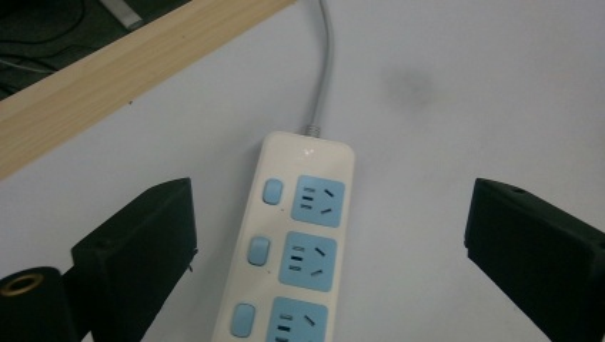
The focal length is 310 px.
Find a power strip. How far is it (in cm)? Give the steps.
Pixel: (280, 297)
Edge pixels: (240, 235), (343, 250)
Size in the image = √((343 − 240)² + (250 − 235)²) = 104 px
Actual size ≈ 6.9 cm
Depth = focal length × actual size ÷ size in the image = 310 × 6.9 ÷ 104 = 20.6 cm
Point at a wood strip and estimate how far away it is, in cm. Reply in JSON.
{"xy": [53, 110], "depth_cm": 29.0}
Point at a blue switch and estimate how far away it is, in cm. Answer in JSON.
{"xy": [243, 322], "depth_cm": 18.4}
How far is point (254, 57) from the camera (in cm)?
29.9
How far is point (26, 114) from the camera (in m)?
0.287
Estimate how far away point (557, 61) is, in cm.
32.5
